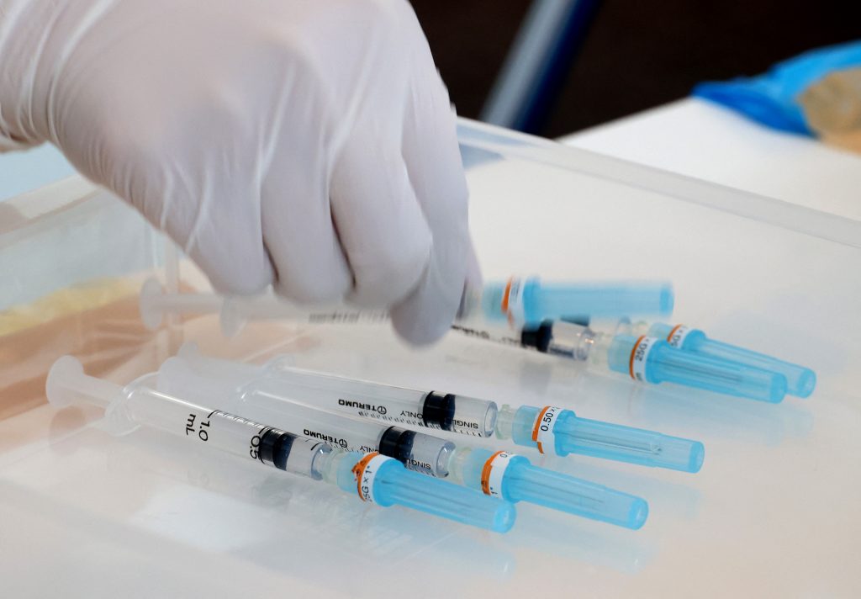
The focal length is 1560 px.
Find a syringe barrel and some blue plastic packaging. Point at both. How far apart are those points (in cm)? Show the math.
Syringe barrel: at (361, 396), depth ≈ 33.0 cm
Blue plastic packaging: at (603, 438), depth ≈ 30.5 cm
Offset across the image ≈ 4.9 cm
Depth offset = 33.0 - 30.5 = 2.5 cm
Total distance = sqrt(offset across the image^2 + depth offset^2) = sqrt(4.9^2 + 2.5^2) = 5.5 cm
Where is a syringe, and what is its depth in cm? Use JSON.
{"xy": [471, 304], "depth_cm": 34.8}
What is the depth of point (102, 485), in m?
0.305
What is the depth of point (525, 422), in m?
0.313
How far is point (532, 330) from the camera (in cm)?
34.6
